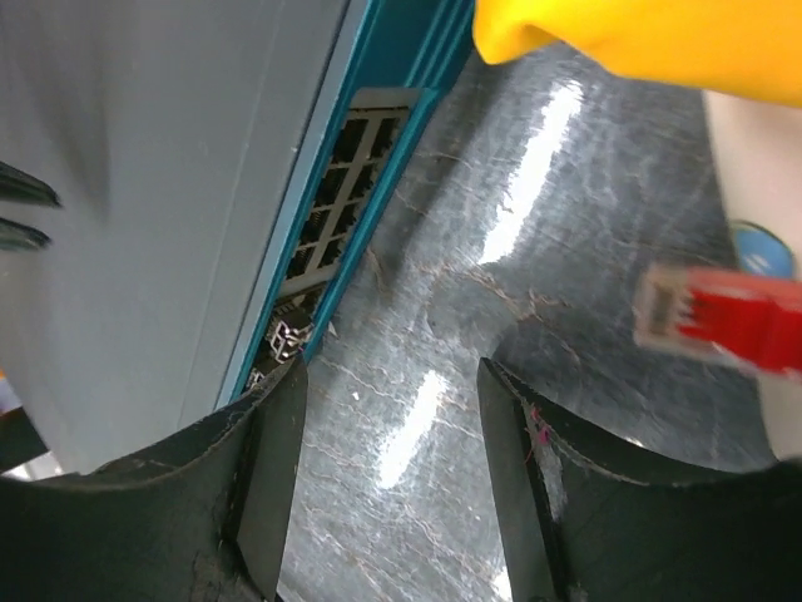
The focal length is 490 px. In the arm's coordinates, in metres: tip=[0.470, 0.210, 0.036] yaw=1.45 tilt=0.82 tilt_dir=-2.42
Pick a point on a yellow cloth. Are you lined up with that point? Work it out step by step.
Yellow cloth: at (733, 47)
Spot straight below the gripper: (433, 345)
Error right in the image ≈ 0.074 m
Error up in the image ≈ 0.080 m
Image right, in the arm's axes = (cos(yaw), sin(yaw)) = (cos(1.45), sin(1.45)) = (0.121, 0.993)
Image up, in the arm's axes = (-sin(yaw), cos(yaw)) = (-0.993, 0.121)
Move = error right × image right + error up × image up = 0.074 × (0.121, 0.993) + 0.080 × (-0.993, 0.121) = (-0.070, 0.083) m
Goal = tip + move = (0.470, 0.210) + (-0.070, 0.083) = (0.400, 0.293) m
Length of the move = √((-0.070)² + 0.083²) = 0.109 m
Lined up (within 0.02 m)? 0.109 ≥ 0.02, so no
